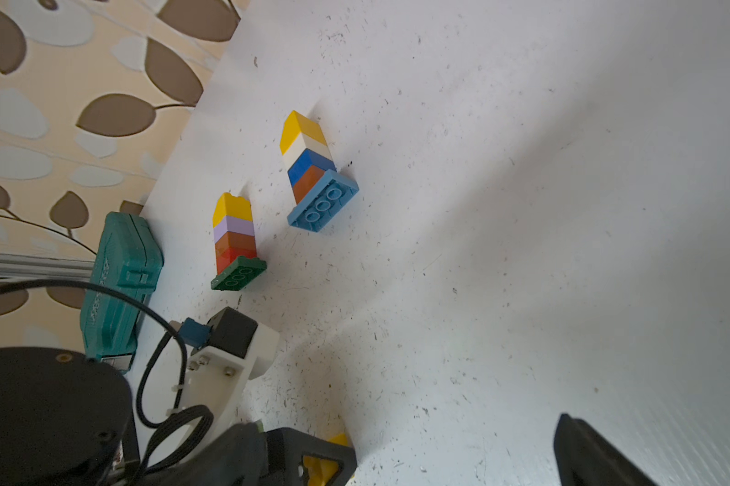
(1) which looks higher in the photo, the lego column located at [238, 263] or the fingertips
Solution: the lego column located at [238, 263]
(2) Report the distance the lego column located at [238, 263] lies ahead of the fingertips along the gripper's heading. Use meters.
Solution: 0.229
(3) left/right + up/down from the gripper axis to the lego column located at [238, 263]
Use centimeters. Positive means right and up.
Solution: [-17.6, -5.4]
